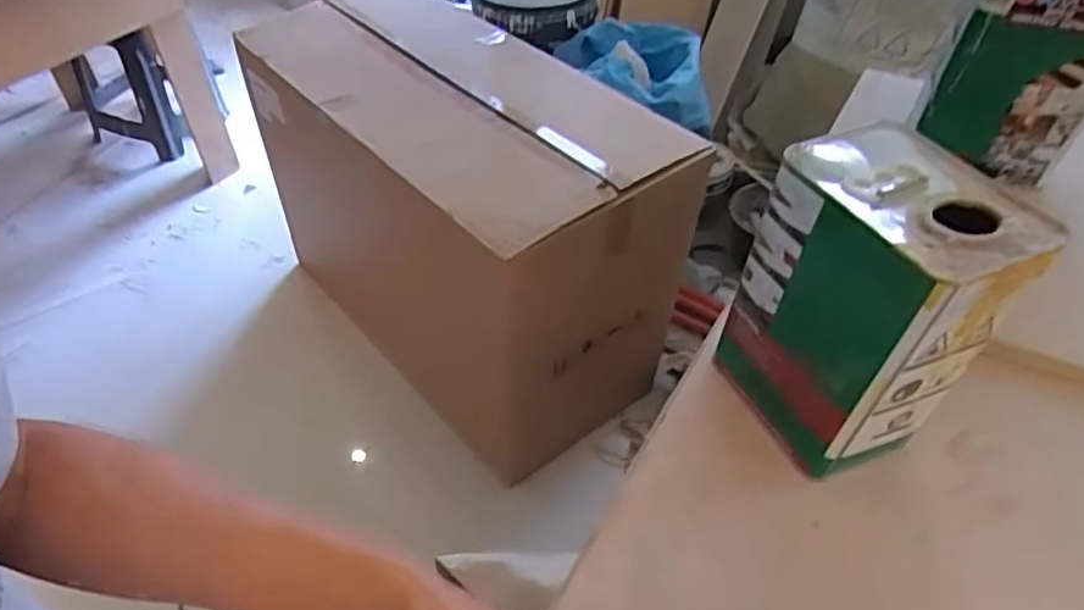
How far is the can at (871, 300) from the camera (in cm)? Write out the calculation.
Edges: (1005, 185), (790, 457)
True size ~ 27.3 cm
Apparent size = sqrt((1005 - 790)**2 + (457 - 185)**2) = 347 px
Focal length ~ 700 px
Depth = focal length * true size / apparent size = 700 * 27.3 / 347 = 55.1 cm
